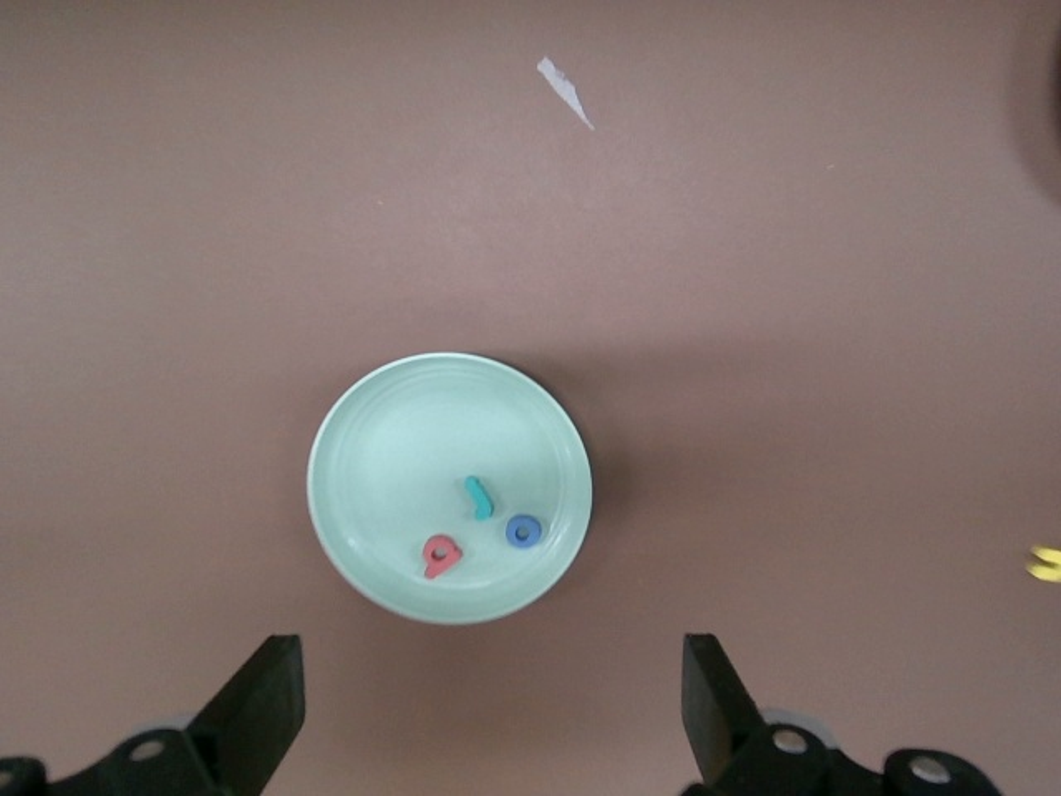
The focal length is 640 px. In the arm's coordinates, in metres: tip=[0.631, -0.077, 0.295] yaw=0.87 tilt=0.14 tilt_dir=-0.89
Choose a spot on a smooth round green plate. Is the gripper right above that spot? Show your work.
Smooth round green plate: at (367, 496)
Going straight down, the gripper lands at: (531, 401)
Error right in the image ≈ -0.121 m
Error up in the image ≈ -0.071 m
Image right, in the arm's axes = (cos(yaw), sin(yaw)) = (cos(0.87), sin(0.87)) = (0.645, 0.764)
Image up, in the arm's axes = (-sin(yaw), cos(yaw)) = (-0.764, 0.645)
Move = error right · image right + error up · image up = -0.121 · (0.645, 0.764) + (-0.071) · (-0.764, 0.645) = (-0.024, -0.138) m
Goal = tip + move = (0.631, -0.077) + (-0.024, -0.138) = (0.607, -0.215) m
Length of the move = √((-0.024)² + (-0.138)²) = 0.140 m
Lined up (within 0.02 m)? 0.140 ≥ 0.02, so no
